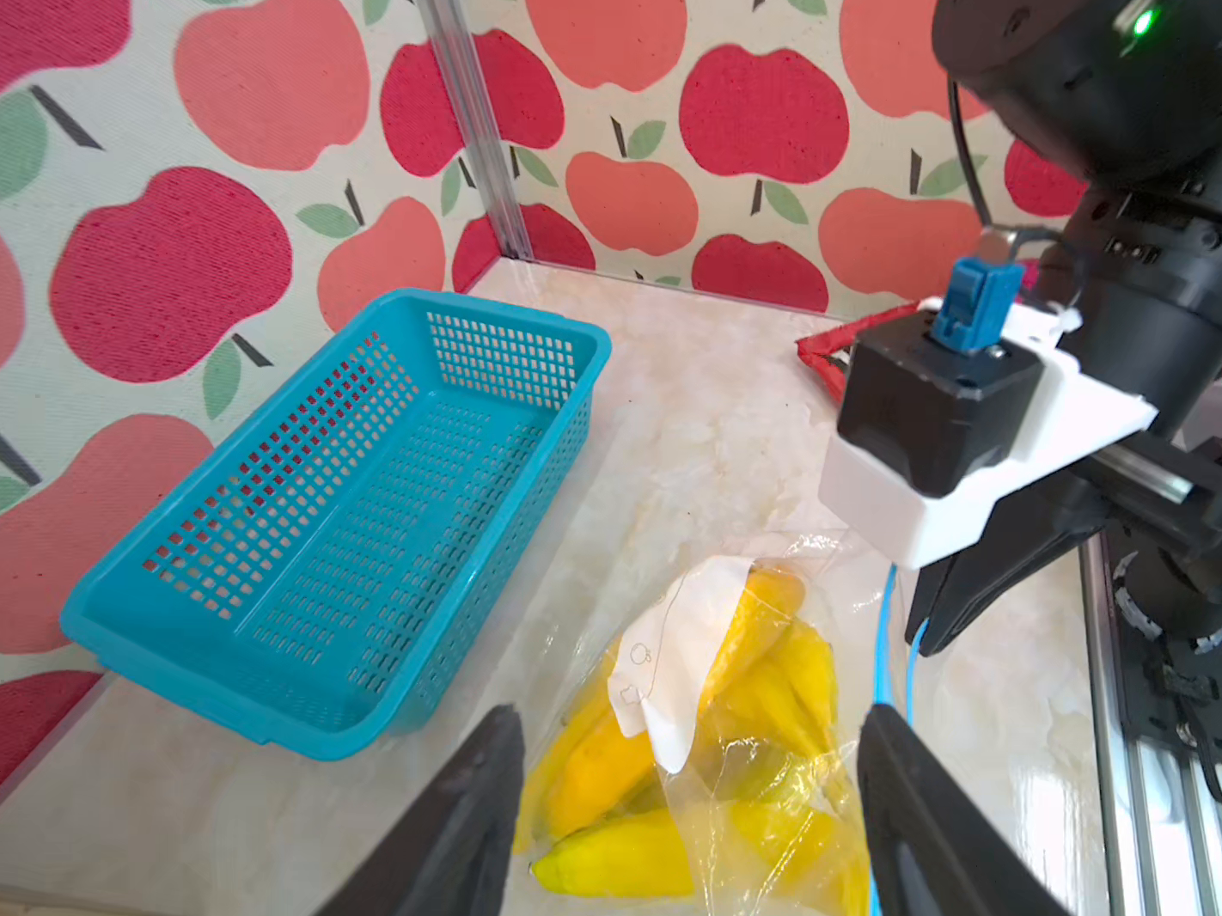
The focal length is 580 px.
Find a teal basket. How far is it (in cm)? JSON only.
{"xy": [296, 595], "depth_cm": 48.6}
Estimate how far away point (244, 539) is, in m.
0.470
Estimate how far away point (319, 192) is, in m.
0.587
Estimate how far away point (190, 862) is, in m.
0.373
